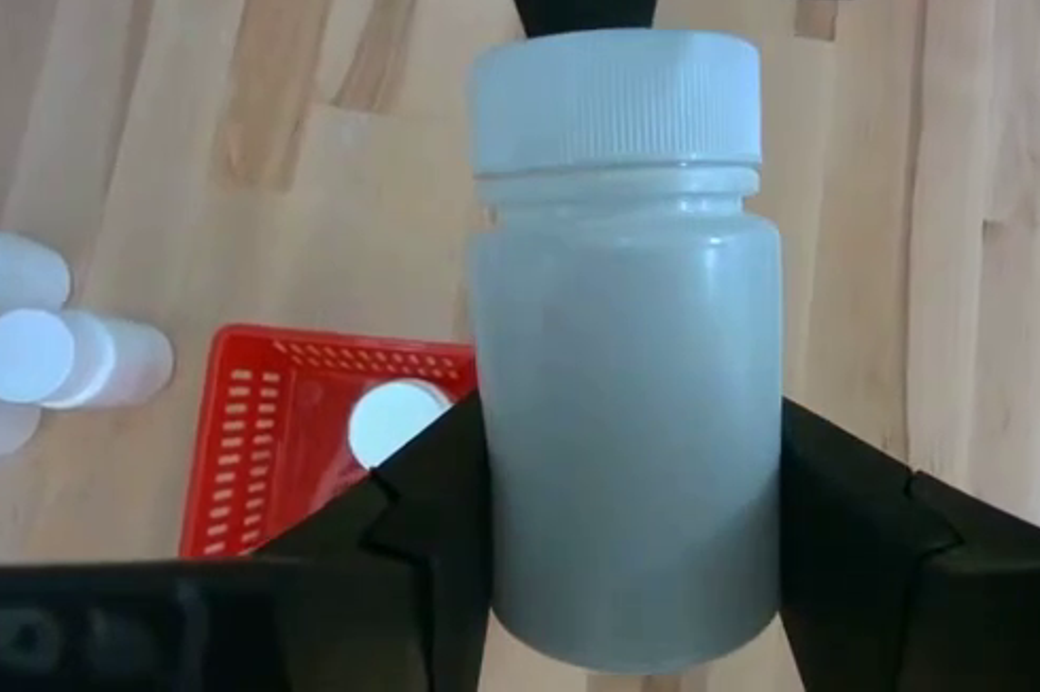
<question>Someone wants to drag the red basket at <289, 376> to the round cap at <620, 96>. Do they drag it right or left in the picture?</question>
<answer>Right.</answer>
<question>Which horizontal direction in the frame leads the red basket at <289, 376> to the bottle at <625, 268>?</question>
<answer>Right.</answer>
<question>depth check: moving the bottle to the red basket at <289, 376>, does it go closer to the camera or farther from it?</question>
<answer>Farther.</answer>
